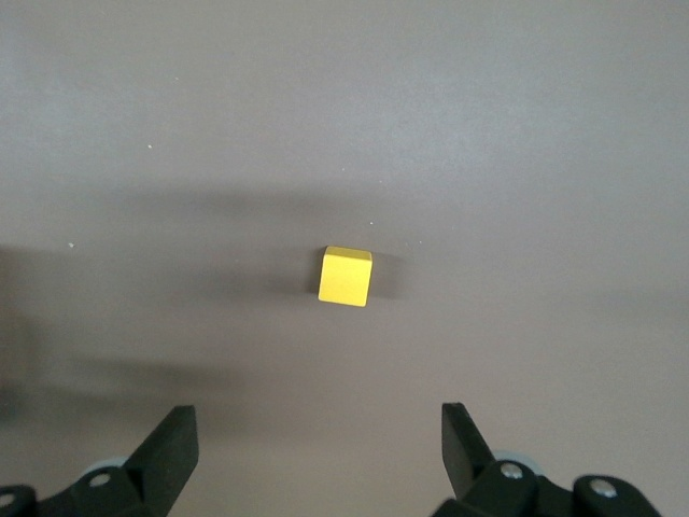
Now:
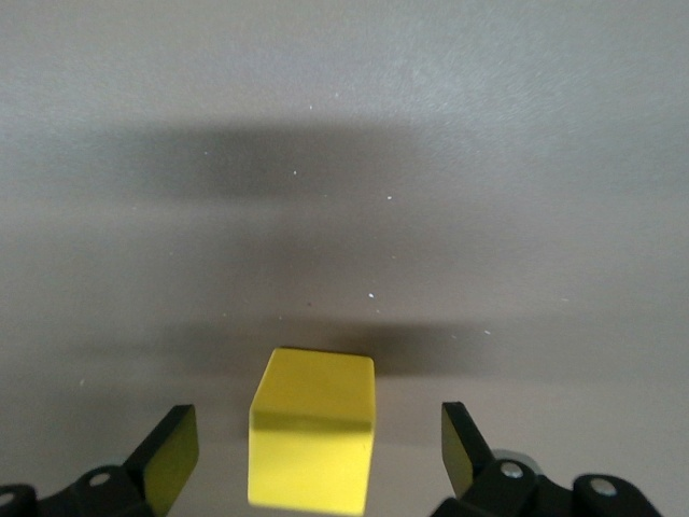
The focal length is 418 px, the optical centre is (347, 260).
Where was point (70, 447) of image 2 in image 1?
[228, 295]
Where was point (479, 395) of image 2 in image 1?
[419, 272]
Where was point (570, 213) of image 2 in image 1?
[454, 191]
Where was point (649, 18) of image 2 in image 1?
[478, 121]
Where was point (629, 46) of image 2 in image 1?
[472, 130]
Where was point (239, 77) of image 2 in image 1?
[328, 133]
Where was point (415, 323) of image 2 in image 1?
[392, 236]
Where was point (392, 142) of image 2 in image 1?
[385, 160]
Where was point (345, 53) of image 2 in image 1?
[369, 126]
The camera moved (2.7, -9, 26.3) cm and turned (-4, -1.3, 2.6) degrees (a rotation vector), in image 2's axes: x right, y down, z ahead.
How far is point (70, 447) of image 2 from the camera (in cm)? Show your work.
Same point in image 1: (228, 295)
Lens distortion: small
Corrected for the turn = (228, 295) rotated by (4, 1.3, -2.6) degrees = (240, 271)
Parallax in y = 271 - 447 = -176 px
Pixels from centre = 271 - 260 = 11 px
Depth = (focal length * move down - pixels from centre * move ahead) / parallax = (418 * (-9) - 11 * 26.3) / (-176) = (-3762 - 289.3) / (-176) = -4051.3 / (-176) = 23.0 cm
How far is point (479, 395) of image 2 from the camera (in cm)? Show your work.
Same point in image 1: (419, 272)
Lens distortion: small
Corrected for the turn = (419, 272) rotated by (4, 1.3, -2.6) degrees = (429, 239)
Parallax in y = 239 - 395 = -156 px
Pixels from centre = 239 - 260 = -21 px
Depth = (focal length * move down - pixels from centre * move ahead) / parallax = (418 * (-9) - (-21) * 26.3) / (-156) = (-3762 - (-552.3)) / (-156) = -3209.7 / (-156) = 20.6 cm
